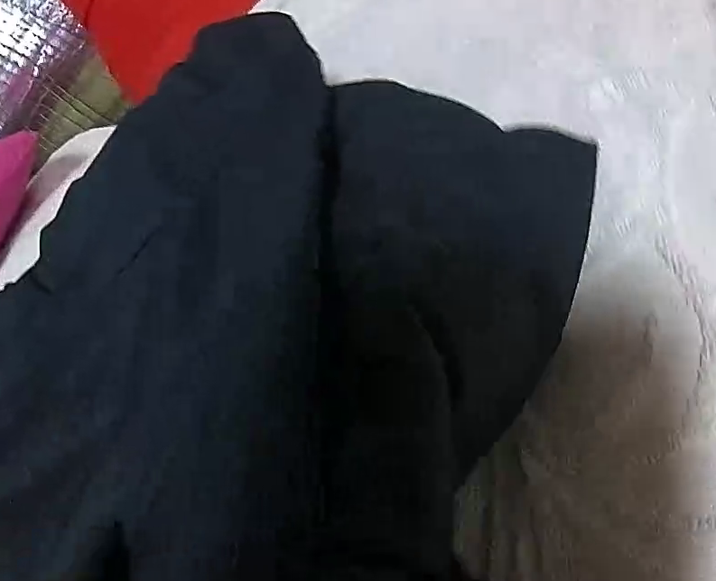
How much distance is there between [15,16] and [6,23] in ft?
0.07

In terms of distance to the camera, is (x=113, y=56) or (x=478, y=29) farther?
(x=113, y=56)

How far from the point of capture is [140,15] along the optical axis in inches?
22.20

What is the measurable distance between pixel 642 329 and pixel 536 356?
29 mm

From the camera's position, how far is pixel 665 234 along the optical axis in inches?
5.03

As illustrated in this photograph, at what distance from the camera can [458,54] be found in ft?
0.74

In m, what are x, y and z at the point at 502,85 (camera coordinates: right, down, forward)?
(0.056, -0.078, 0.196)

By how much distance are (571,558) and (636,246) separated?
78 millimetres

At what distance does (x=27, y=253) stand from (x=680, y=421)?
0.53m

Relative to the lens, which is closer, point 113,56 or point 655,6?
point 655,6

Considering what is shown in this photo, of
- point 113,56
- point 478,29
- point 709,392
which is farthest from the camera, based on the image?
point 113,56

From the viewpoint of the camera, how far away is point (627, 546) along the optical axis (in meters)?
0.10

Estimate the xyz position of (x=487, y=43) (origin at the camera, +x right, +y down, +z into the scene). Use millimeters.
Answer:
(57, -105, 214)

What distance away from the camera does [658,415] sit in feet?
0.36

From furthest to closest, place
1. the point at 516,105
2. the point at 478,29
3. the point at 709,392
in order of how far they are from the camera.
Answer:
the point at 478,29
the point at 516,105
the point at 709,392

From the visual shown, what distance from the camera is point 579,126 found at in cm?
16.2

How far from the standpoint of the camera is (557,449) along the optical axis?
0.12 metres

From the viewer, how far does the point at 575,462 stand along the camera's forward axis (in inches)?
4.64

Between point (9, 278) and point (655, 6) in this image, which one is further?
point (9, 278)

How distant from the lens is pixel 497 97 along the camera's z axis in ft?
0.64

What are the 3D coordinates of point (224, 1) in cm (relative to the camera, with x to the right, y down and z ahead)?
(-12.4, -31.0, 51.6)

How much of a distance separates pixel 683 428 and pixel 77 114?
0.99m

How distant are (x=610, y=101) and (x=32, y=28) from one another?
0.88m
